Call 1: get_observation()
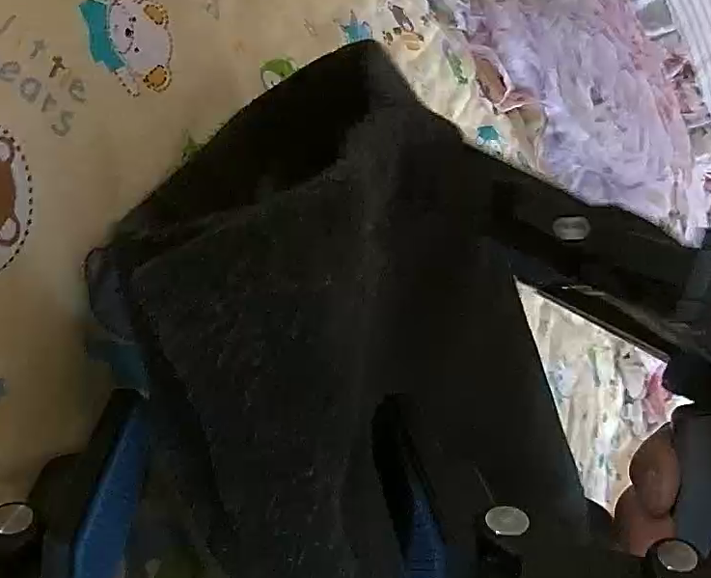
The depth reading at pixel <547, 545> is 7.5 centimetres.
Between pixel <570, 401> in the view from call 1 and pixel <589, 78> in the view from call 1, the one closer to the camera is pixel <570, 401> in the view from call 1.
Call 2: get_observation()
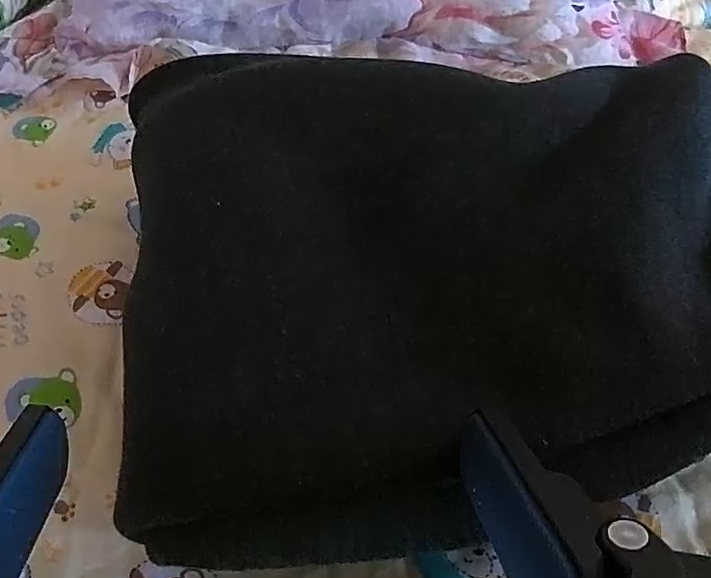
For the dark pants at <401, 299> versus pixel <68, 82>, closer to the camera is the dark pants at <401, 299>.
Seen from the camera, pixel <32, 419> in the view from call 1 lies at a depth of 8.9 centimetres.
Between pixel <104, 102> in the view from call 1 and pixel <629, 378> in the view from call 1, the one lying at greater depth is pixel <629, 378> in the view from call 1.
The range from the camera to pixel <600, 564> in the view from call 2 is 7.4 centimetres.
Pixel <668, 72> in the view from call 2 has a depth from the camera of 17.7 centimetres.
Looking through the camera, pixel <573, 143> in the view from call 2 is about 16.2 centimetres away.
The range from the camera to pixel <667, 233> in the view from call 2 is 15.3 centimetres.
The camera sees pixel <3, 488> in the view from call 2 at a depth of 7.8 centimetres.
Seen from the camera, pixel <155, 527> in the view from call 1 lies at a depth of 10.2 centimetres.
